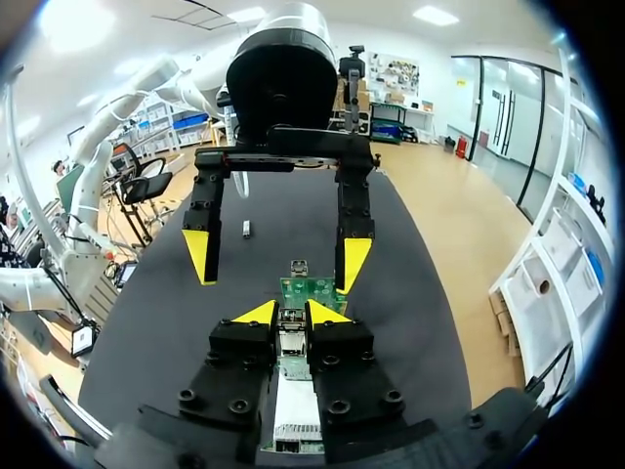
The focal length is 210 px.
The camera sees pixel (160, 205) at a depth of 2.08m.
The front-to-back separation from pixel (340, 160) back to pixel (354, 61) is 1.49m.
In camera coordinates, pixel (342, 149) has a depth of 0.14m.
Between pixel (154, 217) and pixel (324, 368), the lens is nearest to pixel (324, 368).
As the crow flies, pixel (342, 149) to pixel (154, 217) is 2.16m.
